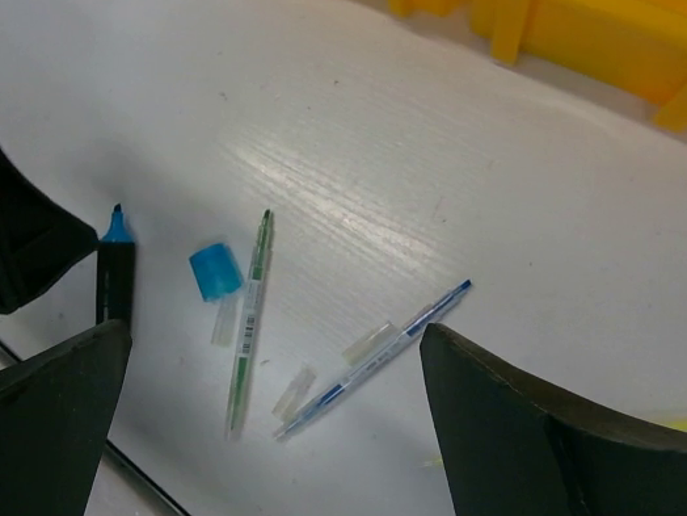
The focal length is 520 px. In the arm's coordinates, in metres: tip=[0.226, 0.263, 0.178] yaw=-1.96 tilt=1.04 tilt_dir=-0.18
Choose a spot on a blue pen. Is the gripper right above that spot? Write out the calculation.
Blue pen: at (390, 349)
Where the gripper would land: (376, 337)
Gap right in the picture ≈ 0.008 m
Gap up in the picture ≈ -0.007 m
Picture right, in the arm's axes = (cos(yaw), sin(yaw)) = (cos(-1.96), sin(-1.96)) = (-0.379, -0.925)
Picture up, in the arm's axes = (-sin(yaw), cos(yaw)) = (0.925, -0.379)
Move = gap right × picture right + gap up × picture up = 0.008 × (-0.379, -0.925) + (-0.007) × (0.925, -0.379) = (-0.010, -0.005) m
Goal = tip + move = (0.226, 0.263) + (-0.010, -0.005) = (0.216, 0.258) m
Length of the move = √((-0.010)² + (-0.005)²) = 0.011 m
Lined up (within 0.02 m)? 0.011 < 0.02, so yes
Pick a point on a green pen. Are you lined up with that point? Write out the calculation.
Green pen: at (249, 321)
Where the gripper would land: (376, 337)
Gap right in the picture ≈ -0.076 m
Gap up in the picture ≈ 0.010 m
Picture right, in the arm's axes = (cos(yaw), sin(yaw)) = (cos(-1.96), sin(-1.96)) = (-0.379, -0.925)
Picture up, in the arm's axes = (-sin(yaw), cos(yaw)) = (0.925, -0.379)
Move = gap right × picture right + gap up × picture up = -0.076 × (-0.379, -0.925) + 0.010 × (0.925, -0.379) = (0.038, 0.067) m
Goal = tip + move = (0.226, 0.263) + (0.038, 0.067) = (0.264, 0.330) m
Length of the move = √(0.038² + 0.067²) = 0.077 m
Lined up (within 0.02 m)? 0.077 ≥ 0.02, so no
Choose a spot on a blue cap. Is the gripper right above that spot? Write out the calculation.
Blue cap: at (218, 275)
Where the gripper would land: (376, 337)
Gap right in the picture ≈ -0.096 m
Gap up in the picture ≈ 0.039 m
Picture right, in the arm's axes = (cos(yaw), sin(yaw)) = (cos(-1.96), sin(-1.96)) = (-0.379, -0.925)
Picture up, in the arm's axes = (-sin(yaw), cos(yaw)) = (0.925, -0.379)
Move = gap right × picture right + gap up × picture up = -0.096 × (-0.379, -0.925) + 0.039 × (0.925, -0.379) = (0.072, 0.074) m
Goal = tip + move = (0.226, 0.263) + (0.072, 0.074) = (0.298, 0.337) m
Length of the move = √(0.072² + 0.074²) = 0.103 m
Lined up (within 0.02 m)? 0.103 ≥ 0.02, so no
